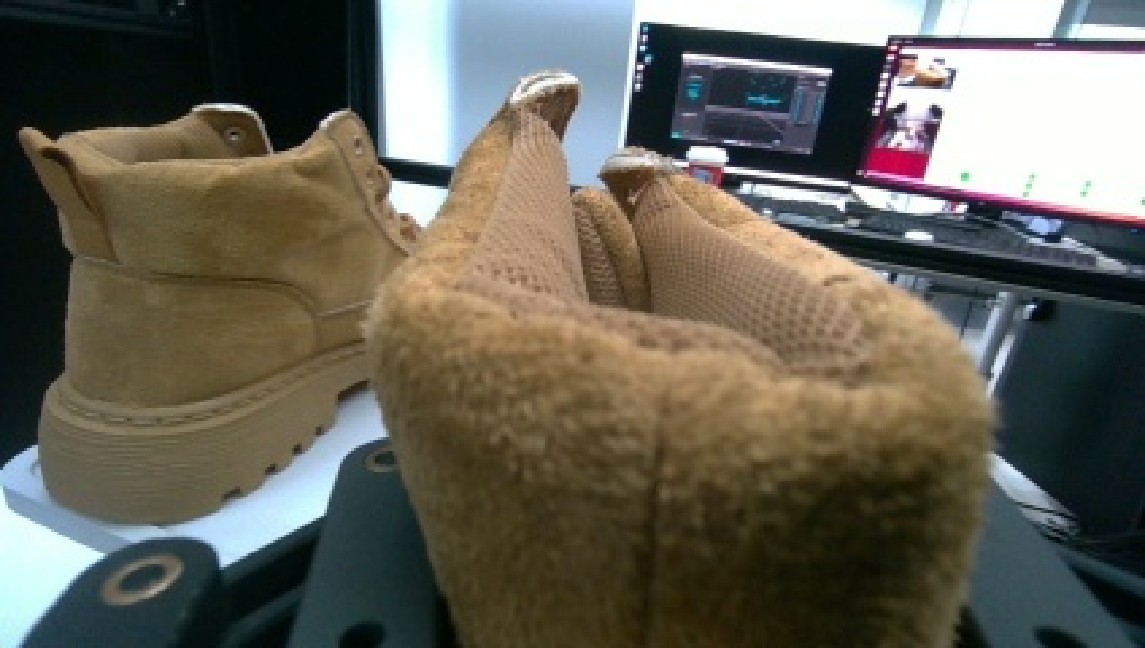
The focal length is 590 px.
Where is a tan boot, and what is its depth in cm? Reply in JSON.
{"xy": [236, 241], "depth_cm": 21.2}
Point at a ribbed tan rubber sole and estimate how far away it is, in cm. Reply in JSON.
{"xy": [144, 465], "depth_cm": 21.2}
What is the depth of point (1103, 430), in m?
1.33
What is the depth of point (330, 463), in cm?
26.9
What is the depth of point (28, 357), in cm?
108.8
